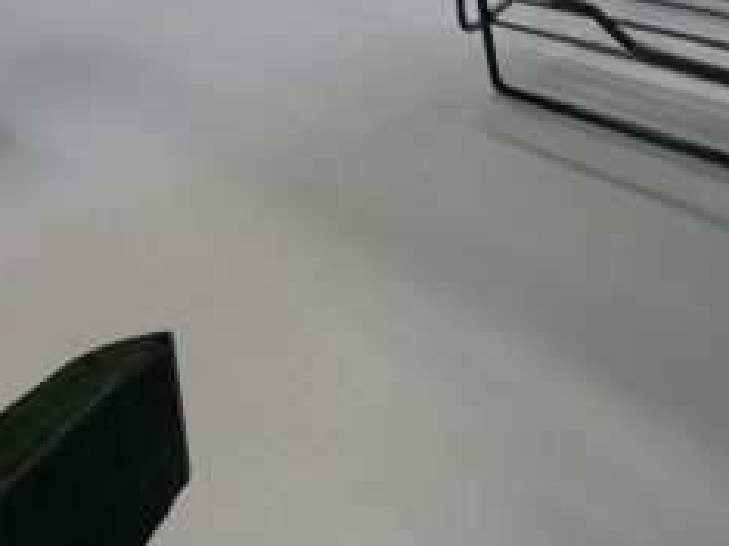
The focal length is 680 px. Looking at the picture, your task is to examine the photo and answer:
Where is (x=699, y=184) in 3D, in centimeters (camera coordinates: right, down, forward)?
(11.4, -3.0, 21.9)

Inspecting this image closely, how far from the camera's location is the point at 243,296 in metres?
0.24

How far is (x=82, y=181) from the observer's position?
326mm

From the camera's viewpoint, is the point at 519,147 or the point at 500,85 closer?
the point at 519,147

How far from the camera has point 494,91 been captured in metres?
0.29

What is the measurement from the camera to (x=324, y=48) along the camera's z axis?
0.35m

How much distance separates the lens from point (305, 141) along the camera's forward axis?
0.30 meters

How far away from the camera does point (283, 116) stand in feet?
1.05

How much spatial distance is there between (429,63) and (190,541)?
0.755 feet

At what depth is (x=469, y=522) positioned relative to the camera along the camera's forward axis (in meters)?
0.16

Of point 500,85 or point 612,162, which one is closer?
point 612,162

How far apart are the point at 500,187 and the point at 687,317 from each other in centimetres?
8.6

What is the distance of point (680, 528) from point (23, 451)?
0.14 metres

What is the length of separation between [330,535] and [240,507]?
0.03m

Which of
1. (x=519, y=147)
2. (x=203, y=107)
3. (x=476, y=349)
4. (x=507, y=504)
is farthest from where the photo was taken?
(x=203, y=107)

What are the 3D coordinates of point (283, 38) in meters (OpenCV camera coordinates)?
(-0.041, -0.124, 0.373)

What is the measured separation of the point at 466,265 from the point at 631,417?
77mm

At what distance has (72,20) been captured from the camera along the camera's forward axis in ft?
1.54

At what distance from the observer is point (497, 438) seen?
6.96 inches

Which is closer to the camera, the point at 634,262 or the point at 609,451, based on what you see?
the point at 609,451

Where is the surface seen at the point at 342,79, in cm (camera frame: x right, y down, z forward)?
(-0.9, -9.2, 32.8)

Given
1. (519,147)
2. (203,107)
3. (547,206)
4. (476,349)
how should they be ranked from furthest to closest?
(203,107)
(519,147)
(547,206)
(476,349)

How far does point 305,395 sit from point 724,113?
184 millimetres
